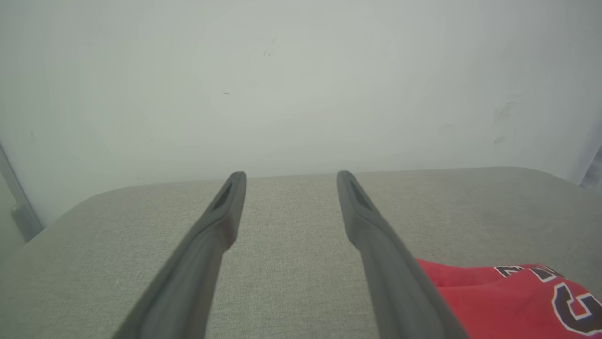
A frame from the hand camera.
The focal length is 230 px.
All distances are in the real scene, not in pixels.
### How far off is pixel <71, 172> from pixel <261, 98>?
approx. 22.3 inches

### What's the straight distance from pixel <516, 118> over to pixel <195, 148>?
approx. 39.0 inches

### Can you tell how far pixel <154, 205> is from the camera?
approx. 15.7 inches

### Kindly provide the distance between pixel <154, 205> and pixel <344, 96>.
approx. 19.8 inches

